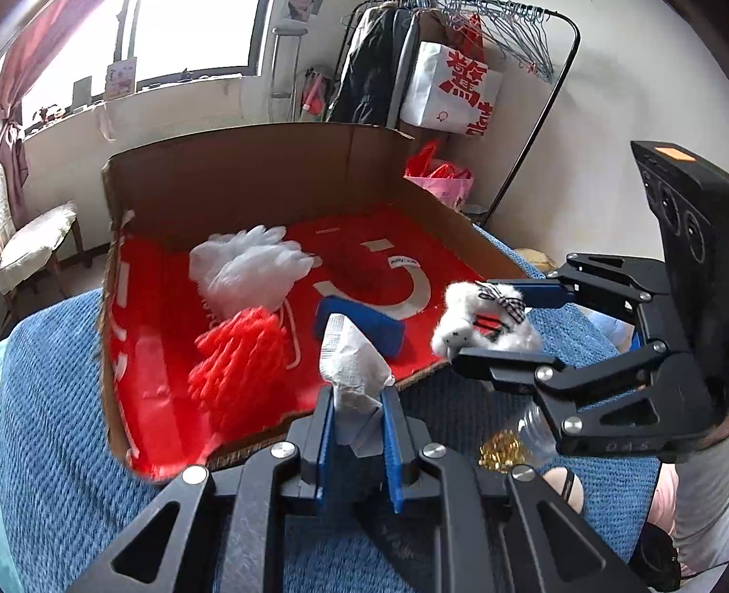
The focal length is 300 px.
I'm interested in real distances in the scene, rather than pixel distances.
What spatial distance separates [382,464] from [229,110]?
177.3cm

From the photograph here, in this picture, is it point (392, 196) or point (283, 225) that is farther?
point (392, 196)

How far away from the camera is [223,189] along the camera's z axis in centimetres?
28.6

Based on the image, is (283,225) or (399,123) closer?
(283,225)

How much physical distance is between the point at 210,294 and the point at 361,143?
10.51 inches

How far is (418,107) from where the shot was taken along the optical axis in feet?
2.730

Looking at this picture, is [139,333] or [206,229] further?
[206,229]

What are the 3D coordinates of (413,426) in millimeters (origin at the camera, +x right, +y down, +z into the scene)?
(17, 43, 91)

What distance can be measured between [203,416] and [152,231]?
0.219 metres

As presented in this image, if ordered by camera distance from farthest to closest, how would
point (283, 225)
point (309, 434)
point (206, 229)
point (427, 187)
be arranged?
point (427, 187)
point (283, 225)
point (206, 229)
point (309, 434)

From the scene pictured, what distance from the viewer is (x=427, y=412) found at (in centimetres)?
21.5

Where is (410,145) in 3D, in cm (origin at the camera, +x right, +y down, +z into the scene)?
(6.1, -20.1, 35.4)

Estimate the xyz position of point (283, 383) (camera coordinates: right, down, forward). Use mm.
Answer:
(-60, 63, 205)

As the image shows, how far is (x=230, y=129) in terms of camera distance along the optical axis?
0.804ft

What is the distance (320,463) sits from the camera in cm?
7.1

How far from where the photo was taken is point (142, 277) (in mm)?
221

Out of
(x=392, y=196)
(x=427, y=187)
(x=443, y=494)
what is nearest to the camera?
(x=443, y=494)

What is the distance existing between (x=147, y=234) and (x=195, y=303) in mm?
110

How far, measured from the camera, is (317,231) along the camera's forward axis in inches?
14.92

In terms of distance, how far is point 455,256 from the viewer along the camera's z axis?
34.5cm

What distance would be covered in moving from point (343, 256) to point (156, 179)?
0.221 metres

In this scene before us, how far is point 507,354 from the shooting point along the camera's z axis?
12.1cm

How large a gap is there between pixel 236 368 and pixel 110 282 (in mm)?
133
